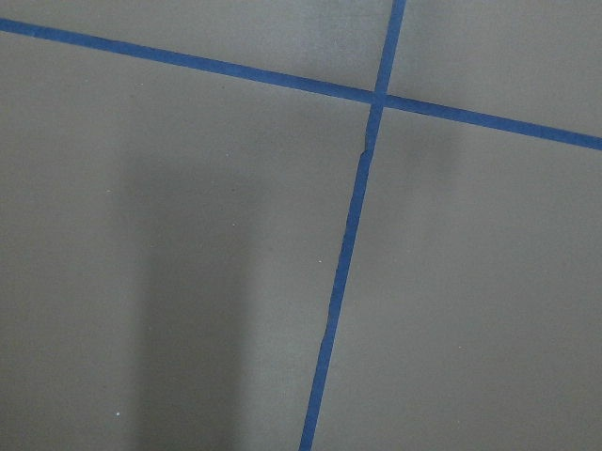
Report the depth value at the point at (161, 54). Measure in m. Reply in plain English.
The distance between the lens and the point at (161, 54) is 0.352 m.
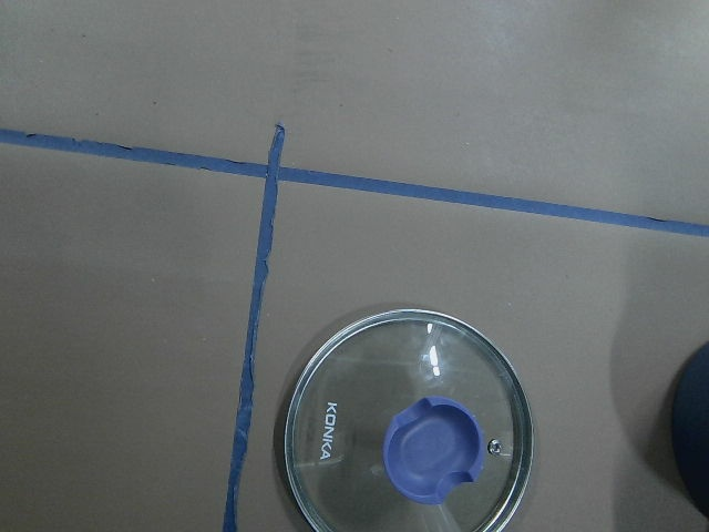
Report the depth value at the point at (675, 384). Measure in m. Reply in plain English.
The distance between the lens and the point at (675, 384) is 0.395 m.
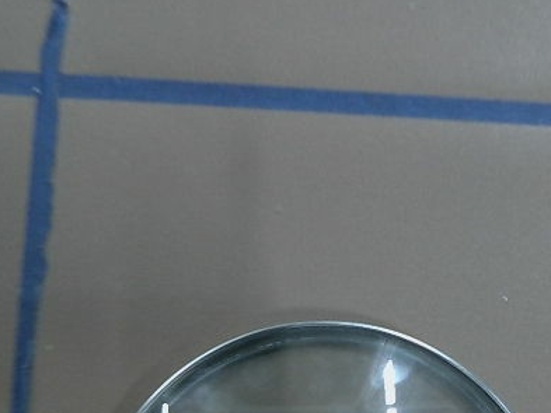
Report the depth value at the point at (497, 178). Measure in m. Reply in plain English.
The distance between the lens and the point at (497, 178) is 0.264 m.
